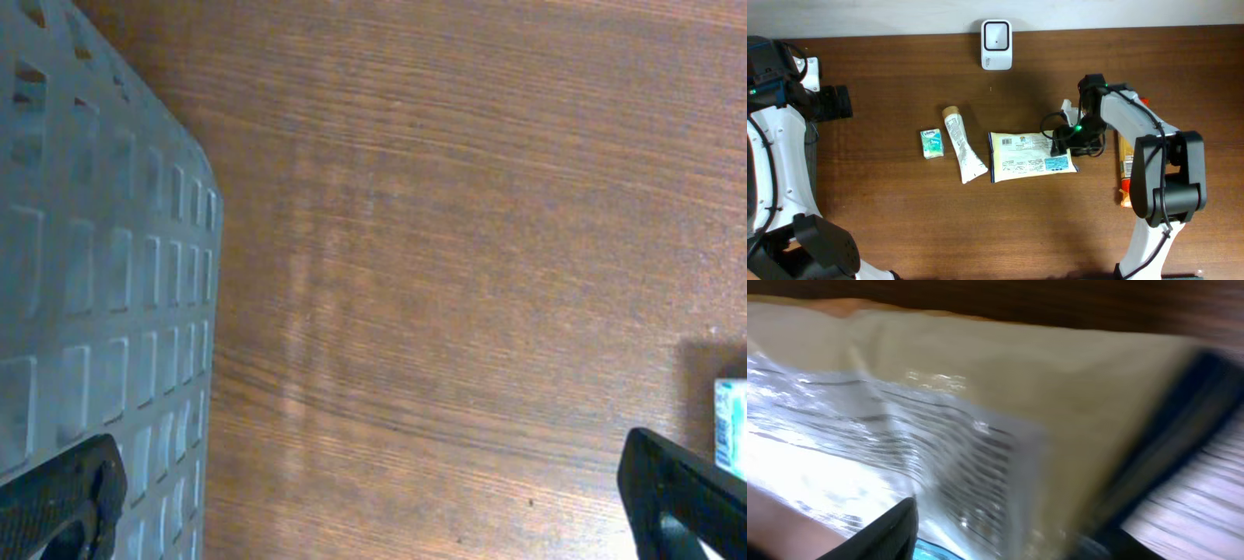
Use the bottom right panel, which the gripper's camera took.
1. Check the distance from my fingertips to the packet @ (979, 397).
Around 4.4 centimetres
